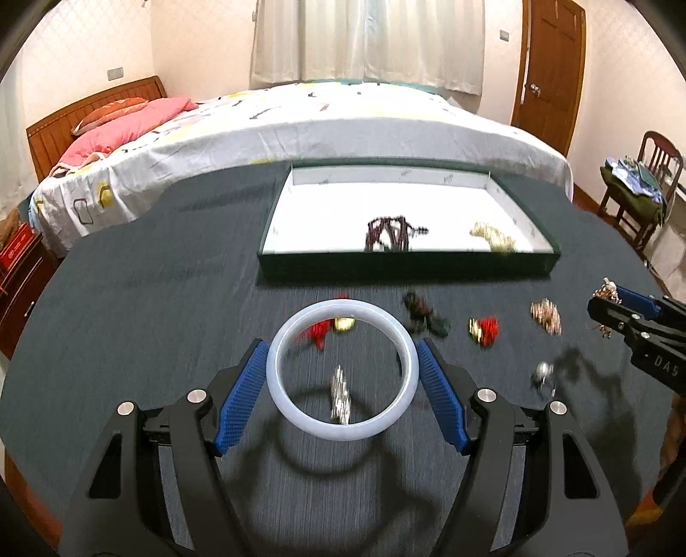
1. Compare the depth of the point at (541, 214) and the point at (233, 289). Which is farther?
the point at (541, 214)
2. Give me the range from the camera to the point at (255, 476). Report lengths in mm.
125 millimetres
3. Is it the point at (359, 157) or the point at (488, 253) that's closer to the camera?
the point at (488, 253)
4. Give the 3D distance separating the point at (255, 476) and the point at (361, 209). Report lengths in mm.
308 millimetres
